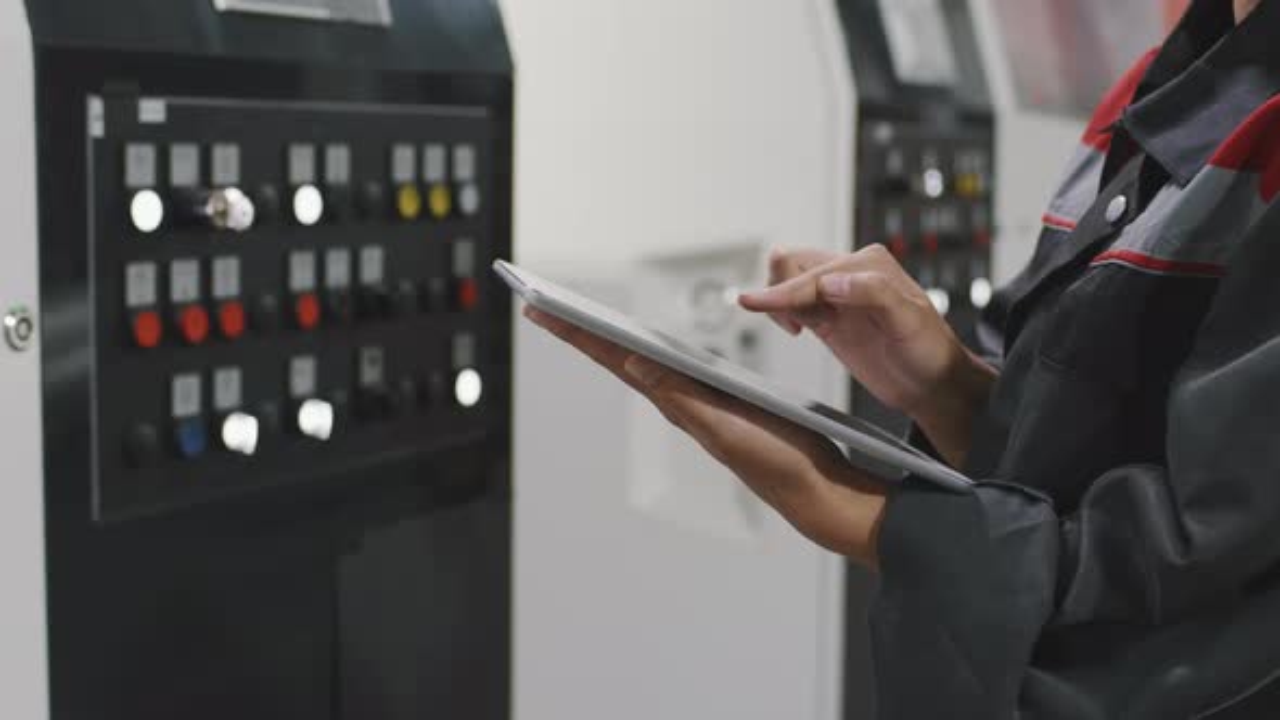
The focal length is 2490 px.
<question>Please report the distance between the lens and the tablet computer.</question>
<answer>About 111.8 cm.</answer>
<question>What would the tablet computer measure tip to tip?</question>
<answer>About 23.5 cm.</answer>
